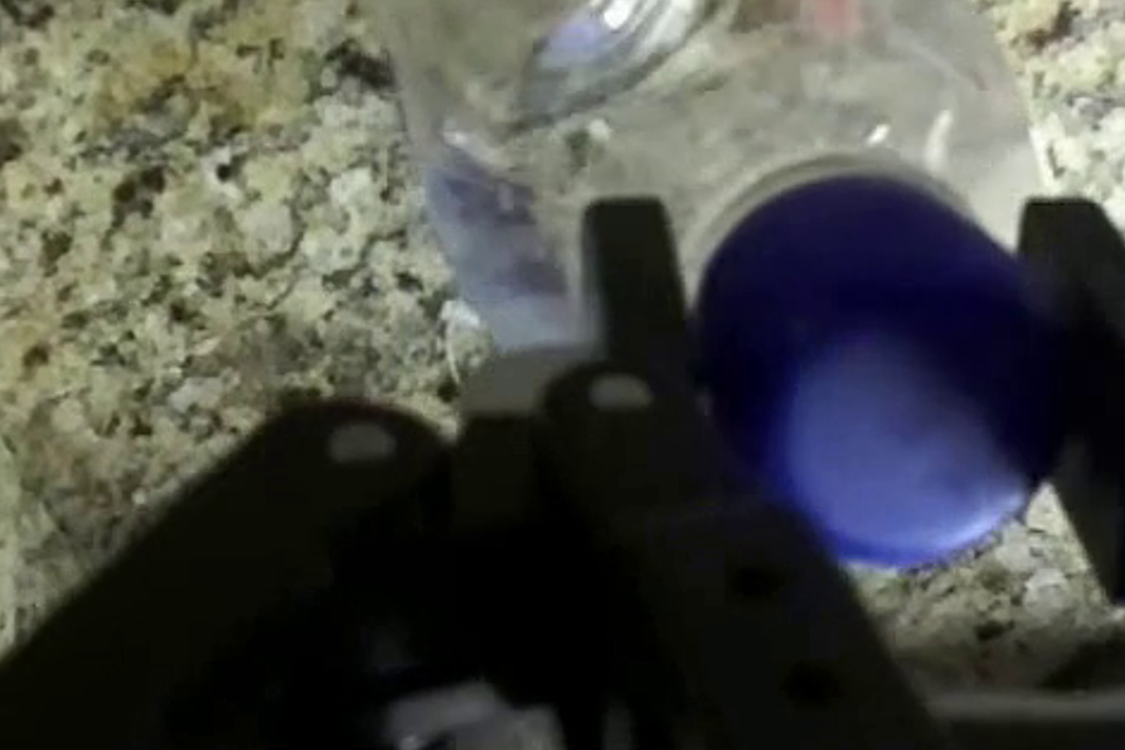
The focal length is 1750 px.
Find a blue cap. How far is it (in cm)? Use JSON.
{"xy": [868, 311], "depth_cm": 15.0}
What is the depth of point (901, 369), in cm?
14.8
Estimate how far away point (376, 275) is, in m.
0.33
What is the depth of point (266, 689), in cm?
10.2
